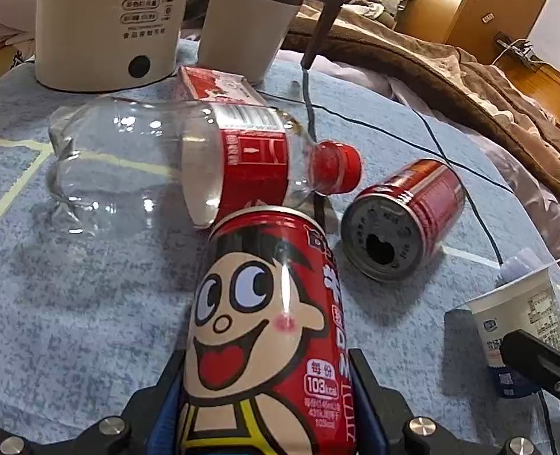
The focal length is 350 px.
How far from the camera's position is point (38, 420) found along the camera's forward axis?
0.277 ft

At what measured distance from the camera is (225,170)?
135 millimetres

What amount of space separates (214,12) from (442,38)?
2107 mm

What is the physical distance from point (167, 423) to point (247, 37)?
12.11 inches

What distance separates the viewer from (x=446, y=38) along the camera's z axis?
1.767m

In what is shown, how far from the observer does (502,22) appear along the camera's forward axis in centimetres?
162.7

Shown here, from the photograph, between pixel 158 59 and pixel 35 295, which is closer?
pixel 35 295

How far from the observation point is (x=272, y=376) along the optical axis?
0.078 metres

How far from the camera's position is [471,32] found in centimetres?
171.0

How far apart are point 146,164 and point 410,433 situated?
0.122m

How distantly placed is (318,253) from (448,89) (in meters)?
0.660

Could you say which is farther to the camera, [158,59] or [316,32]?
[316,32]

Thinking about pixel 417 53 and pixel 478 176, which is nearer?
pixel 478 176

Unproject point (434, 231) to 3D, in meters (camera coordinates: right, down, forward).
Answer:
(0.076, 0.001, 0.164)

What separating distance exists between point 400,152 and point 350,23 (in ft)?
5.225

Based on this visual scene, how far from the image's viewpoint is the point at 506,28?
1648mm

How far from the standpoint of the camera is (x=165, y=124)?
13.0cm

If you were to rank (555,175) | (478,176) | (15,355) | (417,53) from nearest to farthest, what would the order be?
(15,355)
(478,176)
(555,175)
(417,53)

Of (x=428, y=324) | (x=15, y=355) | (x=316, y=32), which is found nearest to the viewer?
(x=15, y=355)

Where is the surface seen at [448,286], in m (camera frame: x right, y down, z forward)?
(0.107, 0.035, 0.204)

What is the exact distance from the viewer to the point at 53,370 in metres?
0.099

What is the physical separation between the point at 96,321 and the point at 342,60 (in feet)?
2.041

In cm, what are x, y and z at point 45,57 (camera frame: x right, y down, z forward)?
(-19.3, -15.0, 22.5)
